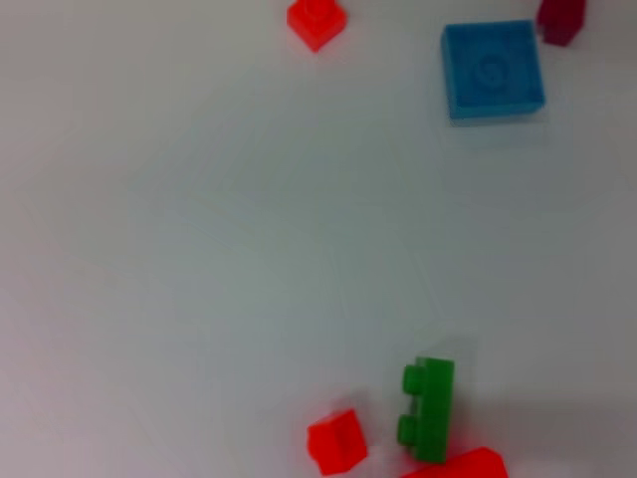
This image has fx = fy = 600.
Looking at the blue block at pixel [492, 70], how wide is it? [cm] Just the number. 3
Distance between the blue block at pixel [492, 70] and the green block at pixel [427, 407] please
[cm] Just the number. 12
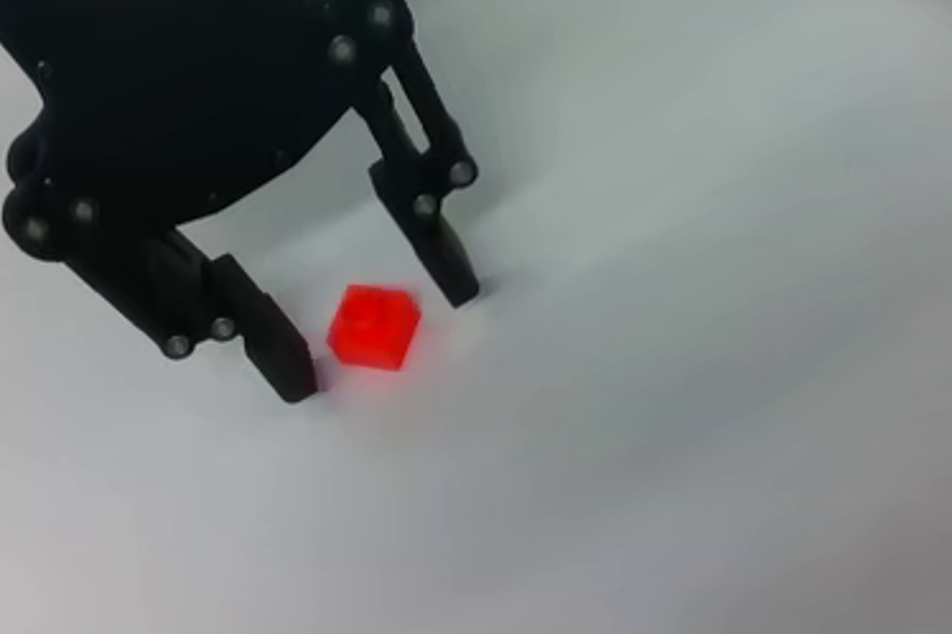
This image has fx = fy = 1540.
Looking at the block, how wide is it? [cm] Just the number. 2
